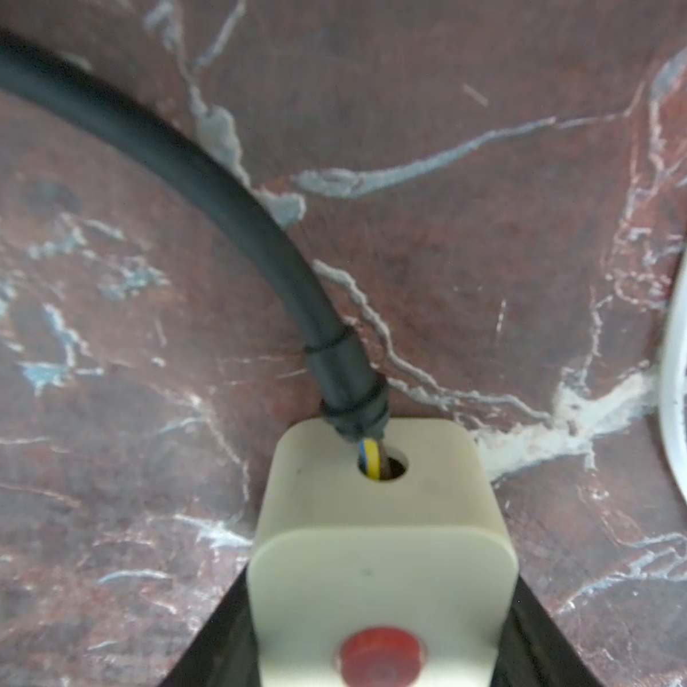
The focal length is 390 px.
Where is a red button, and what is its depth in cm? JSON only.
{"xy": [393, 650], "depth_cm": 7.1}
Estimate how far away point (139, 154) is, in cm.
6.2
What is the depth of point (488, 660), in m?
0.08
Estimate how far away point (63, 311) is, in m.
0.07
